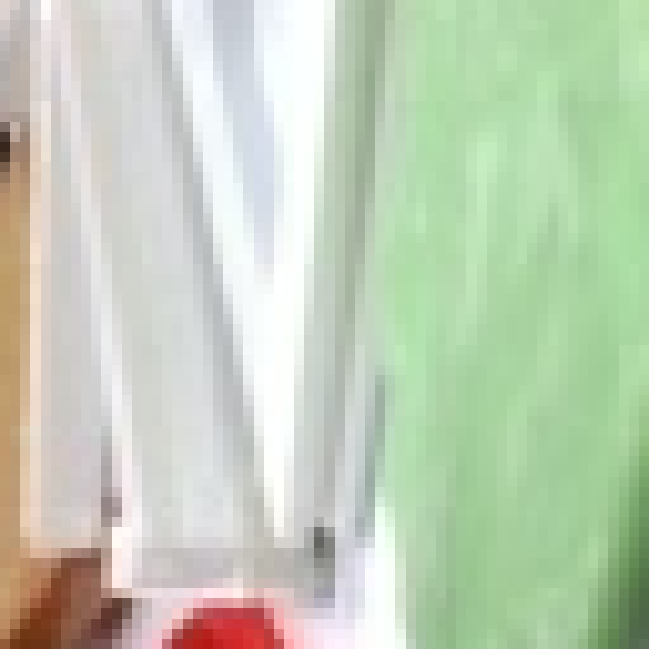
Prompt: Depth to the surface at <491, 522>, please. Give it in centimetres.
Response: Maybe 7.4 centimetres.

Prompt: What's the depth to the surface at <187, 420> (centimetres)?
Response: Roughly 14.7 centimetres.

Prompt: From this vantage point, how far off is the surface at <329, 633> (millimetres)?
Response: 151 millimetres or so.

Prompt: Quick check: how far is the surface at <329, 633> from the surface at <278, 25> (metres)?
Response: 0.063 metres

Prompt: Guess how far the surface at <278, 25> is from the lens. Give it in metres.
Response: Looks like 0.164 metres.

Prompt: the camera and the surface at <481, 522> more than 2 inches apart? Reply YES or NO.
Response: YES.

